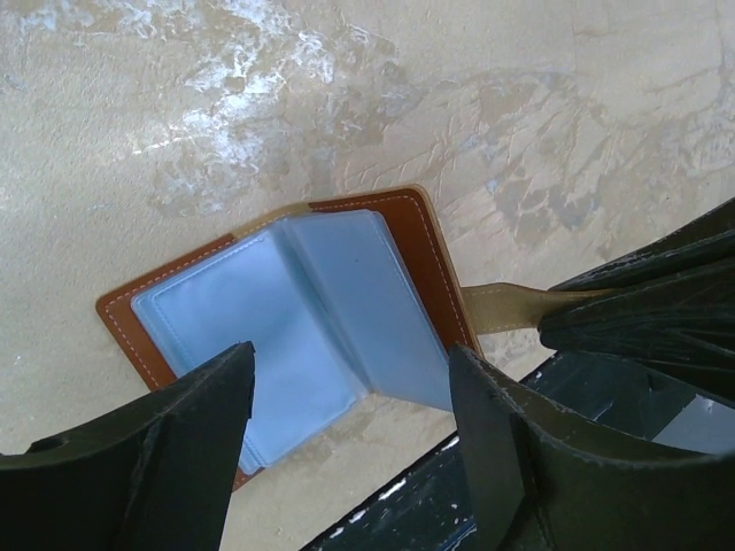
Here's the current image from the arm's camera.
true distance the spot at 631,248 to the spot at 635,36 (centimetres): 13.4
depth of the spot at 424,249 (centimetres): 14.3
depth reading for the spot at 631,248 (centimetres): 30.7
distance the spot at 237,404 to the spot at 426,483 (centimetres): 16.9
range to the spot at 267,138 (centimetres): 18.6
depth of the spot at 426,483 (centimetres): 25.8
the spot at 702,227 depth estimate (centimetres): 11.2
